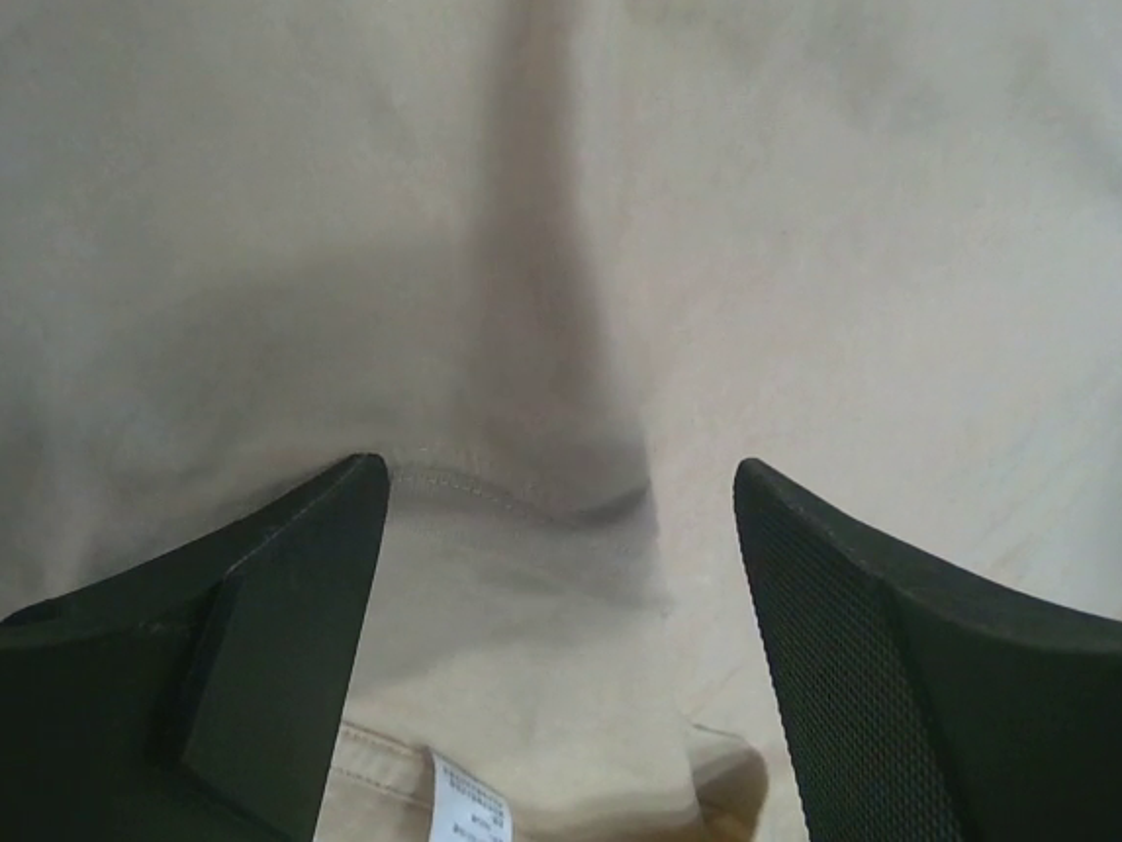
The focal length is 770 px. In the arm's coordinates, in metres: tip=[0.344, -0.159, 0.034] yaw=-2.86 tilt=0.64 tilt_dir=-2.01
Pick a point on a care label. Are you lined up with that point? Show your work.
Care label: at (468, 813)
Going straight down, the gripper lands at: (518, 434)
Offset right in the picture: about -0.015 m
Offset up in the picture: about -0.113 m
Picture right, in the arm's axes = (cos(yaw), sin(yaw)) = (cos(-2.86), sin(-2.86)) = (-0.961, -0.278)
Picture up, in the arm's axes = (-sin(yaw), cos(yaw)) = (0.278, -0.961)
Move = offset right * picture right + offset up * picture up = -0.015 * (-0.961, -0.278) + (-0.113) * (0.278, -0.961) = (-0.017, 0.113) m
New position = tip + move = (0.344, -0.159) + (-0.017, 0.113) = (0.327, -0.046) m
Distance to move = sqrt((-0.017)^2 + 0.113^2) = 0.114 m
Lined up (within 0.02 m)? 0.114 >= 0.02, so no
